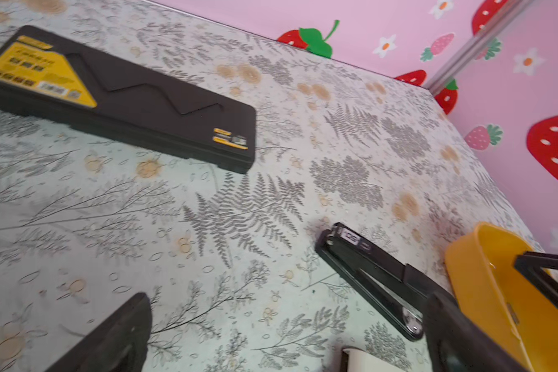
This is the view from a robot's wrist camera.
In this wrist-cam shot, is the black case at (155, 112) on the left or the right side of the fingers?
Left.
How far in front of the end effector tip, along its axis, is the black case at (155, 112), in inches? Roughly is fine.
8 in.
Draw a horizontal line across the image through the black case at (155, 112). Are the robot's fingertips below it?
Yes.
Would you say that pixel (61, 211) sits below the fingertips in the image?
No.
